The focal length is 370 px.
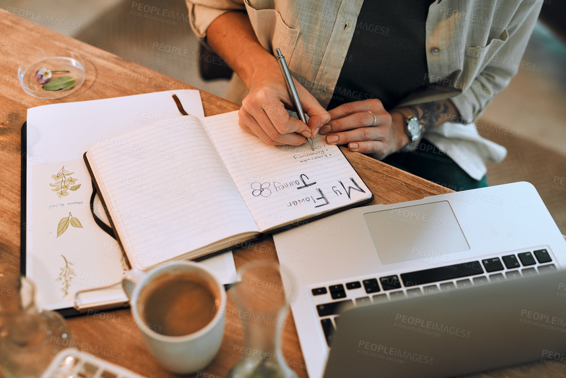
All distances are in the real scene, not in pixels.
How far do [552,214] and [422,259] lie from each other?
3.66ft

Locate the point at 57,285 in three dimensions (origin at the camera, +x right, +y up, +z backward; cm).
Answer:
(-30, -13, -49)

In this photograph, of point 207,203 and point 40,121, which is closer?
point 207,203

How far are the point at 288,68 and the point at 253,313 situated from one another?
0.56 meters

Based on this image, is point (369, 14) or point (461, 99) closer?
point (369, 14)

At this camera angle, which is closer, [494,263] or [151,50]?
[494,263]

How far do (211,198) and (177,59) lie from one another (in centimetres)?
134

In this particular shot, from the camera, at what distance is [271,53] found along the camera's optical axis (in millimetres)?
862

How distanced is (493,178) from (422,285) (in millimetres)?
1158

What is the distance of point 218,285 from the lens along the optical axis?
1.31 feet

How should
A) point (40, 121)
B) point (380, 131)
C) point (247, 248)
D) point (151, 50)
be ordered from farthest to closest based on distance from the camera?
point (151, 50)
point (380, 131)
point (40, 121)
point (247, 248)

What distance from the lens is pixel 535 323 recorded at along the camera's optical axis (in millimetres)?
426

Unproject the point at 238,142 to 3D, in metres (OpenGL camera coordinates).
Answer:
(-0.08, 0.08, -0.65)

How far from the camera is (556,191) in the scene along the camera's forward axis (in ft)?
4.58

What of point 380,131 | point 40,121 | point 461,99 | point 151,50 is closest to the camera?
point 40,121

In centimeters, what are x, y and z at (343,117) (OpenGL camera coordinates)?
(12, 15, -76)

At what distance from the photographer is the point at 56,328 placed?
1.47ft

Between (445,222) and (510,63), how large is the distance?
0.56 meters

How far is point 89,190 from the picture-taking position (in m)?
0.57

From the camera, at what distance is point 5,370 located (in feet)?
1.33

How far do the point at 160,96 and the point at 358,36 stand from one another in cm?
44

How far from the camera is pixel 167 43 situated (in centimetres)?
171

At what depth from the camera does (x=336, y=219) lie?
585 mm
